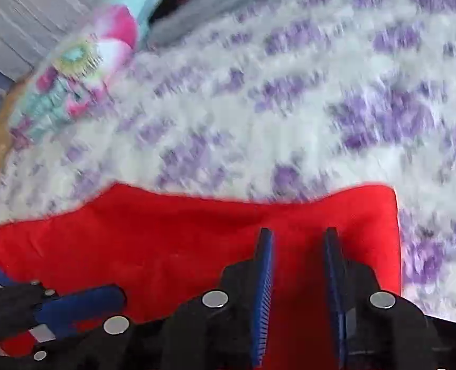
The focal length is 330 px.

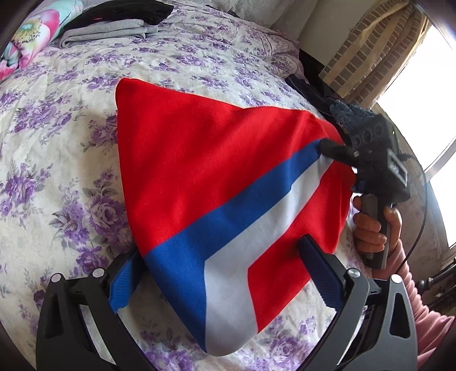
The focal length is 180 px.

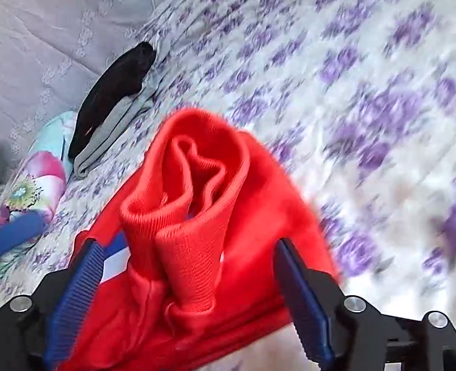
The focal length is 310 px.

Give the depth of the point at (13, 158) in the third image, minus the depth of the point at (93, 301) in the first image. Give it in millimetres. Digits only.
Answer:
682
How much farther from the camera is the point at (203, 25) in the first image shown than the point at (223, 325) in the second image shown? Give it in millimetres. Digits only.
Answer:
414
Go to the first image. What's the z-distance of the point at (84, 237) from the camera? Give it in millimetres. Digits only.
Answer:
273
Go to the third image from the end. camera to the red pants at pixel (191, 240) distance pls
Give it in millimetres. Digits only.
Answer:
196
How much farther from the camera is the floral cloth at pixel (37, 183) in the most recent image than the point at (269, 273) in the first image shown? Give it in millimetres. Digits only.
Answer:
460
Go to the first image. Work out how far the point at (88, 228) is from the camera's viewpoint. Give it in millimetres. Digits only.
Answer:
276
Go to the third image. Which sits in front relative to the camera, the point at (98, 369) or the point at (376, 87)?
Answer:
point at (98, 369)
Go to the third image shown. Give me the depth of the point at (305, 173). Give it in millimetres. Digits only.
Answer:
191
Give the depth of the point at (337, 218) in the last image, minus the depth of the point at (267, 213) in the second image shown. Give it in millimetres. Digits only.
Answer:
44
